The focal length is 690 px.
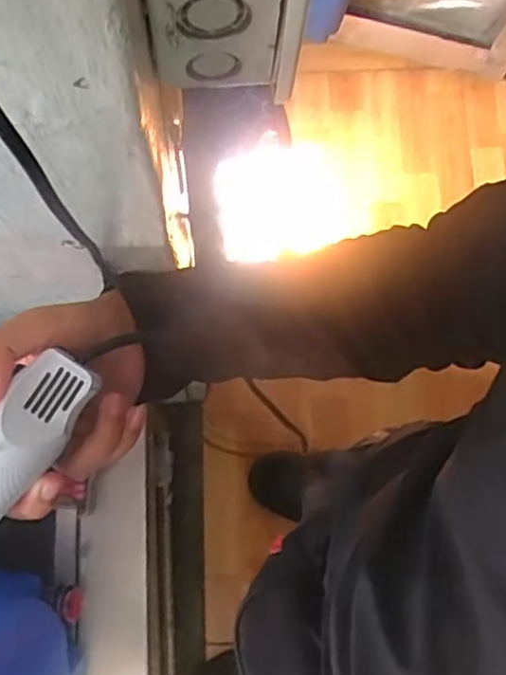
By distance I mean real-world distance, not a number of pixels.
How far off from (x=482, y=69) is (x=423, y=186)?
1.118ft

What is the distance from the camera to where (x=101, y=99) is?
20.5 centimetres

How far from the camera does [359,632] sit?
40.6 centimetres

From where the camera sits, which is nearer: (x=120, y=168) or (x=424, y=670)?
(x=120, y=168)

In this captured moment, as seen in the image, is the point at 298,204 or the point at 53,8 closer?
the point at 53,8

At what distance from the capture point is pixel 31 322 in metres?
0.341

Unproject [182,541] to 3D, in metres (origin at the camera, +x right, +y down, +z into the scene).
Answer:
(-0.152, 0.425, 1.465)

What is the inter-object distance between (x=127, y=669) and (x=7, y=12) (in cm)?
82.6

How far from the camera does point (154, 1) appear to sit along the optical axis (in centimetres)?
21.5

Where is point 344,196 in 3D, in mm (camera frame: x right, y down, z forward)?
(212, -334, 1617)

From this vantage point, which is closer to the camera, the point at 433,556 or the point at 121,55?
the point at 121,55

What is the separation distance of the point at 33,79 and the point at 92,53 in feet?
0.072

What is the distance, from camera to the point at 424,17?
157.7cm

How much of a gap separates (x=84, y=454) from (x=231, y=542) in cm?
111.5

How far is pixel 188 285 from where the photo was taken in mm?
423

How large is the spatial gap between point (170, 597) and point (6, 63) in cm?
142.2

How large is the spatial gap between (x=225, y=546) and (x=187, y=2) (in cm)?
131.6

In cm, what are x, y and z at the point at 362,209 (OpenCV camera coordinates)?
(25.5, -30.5, 163.2)

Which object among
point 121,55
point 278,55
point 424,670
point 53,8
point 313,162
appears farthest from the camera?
point 313,162

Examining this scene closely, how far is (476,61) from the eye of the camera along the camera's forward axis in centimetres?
166.3

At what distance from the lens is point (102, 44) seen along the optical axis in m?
0.180

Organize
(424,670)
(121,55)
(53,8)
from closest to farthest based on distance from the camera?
1. (53,8)
2. (121,55)
3. (424,670)

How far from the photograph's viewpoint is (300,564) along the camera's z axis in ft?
1.937
